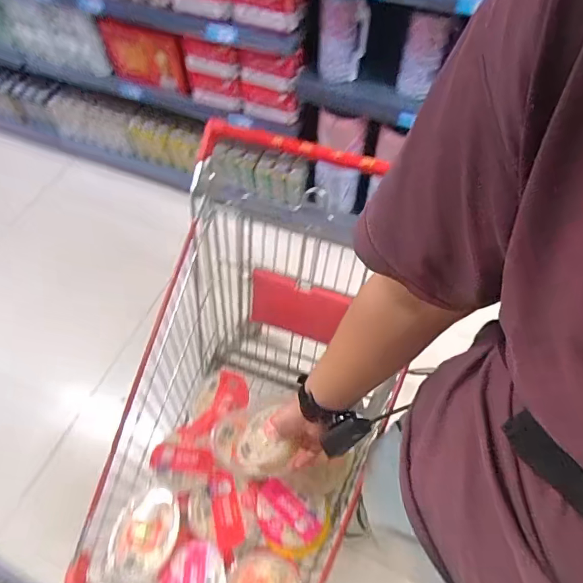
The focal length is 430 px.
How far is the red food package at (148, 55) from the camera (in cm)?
164.4
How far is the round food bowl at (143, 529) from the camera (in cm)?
77.2
